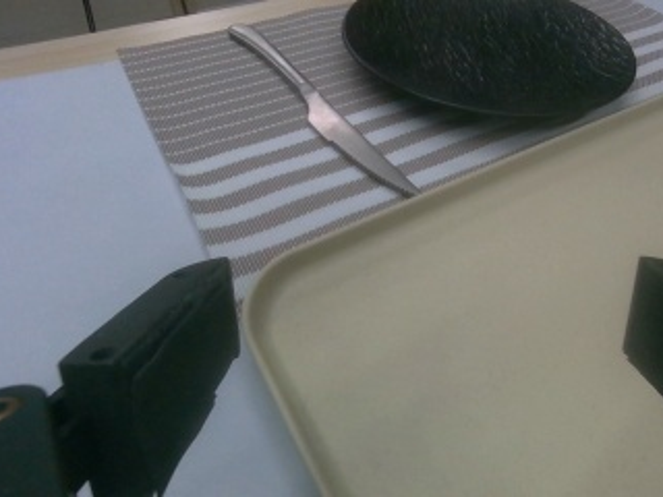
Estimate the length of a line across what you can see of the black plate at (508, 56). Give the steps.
Physical span ≈ 19.4 cm
Edges: (357, 59), (635, 59)
Span in the image = 635 - 357 = 278 px
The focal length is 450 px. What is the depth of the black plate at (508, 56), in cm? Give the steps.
Depth = focal length × physical span / span in the image = 450 × 19.4 / 278 = 31.4 cm
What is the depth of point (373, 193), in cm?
24.3
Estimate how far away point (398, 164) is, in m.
0.259
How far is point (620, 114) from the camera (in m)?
0.280
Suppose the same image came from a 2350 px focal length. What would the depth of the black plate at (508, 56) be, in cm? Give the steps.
Depth = focal length × physical span / span in the image = 2350 × 19.4 / 278 = 164.0 cm
